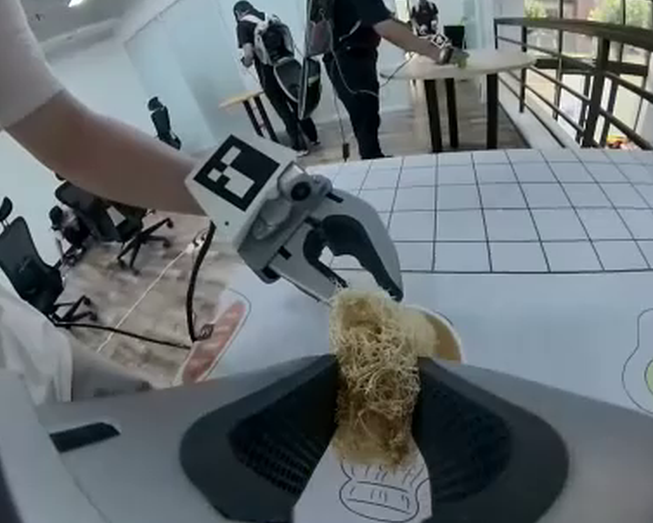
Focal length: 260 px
Q1. How far off is the spot at pixel (175, 130) from whoever took this picture?
A1. Roughly 173.4 in

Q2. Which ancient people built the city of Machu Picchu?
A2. Machu Picchu was built by the Inca in the 15th century.

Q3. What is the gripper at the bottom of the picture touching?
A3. A tan, stringy, fibrous clump

Q4. Please compute the straight-line distance between the spot at pixel (264, 170) and the spot at pixel (212, 90).
A4. Roughly 183.7 in

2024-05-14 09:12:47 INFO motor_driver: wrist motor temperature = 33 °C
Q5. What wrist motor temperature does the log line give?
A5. 33 °C

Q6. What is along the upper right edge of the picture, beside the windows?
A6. A dark railing

Q7. Where along the depth axis is the spot at pixel (215, 342), counting from the camera?
A7. Roughly 13.8 in

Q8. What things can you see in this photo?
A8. There are two grippers, a tan fibrous clump, a round tan object behind it, a white table with a grid pattern, black office chairs, people in dark clothes, other tables and a railing.

Q9. How far is the scrubber located at (376, 380) from where the picture was taken?
A9. Roughly 3.8 in

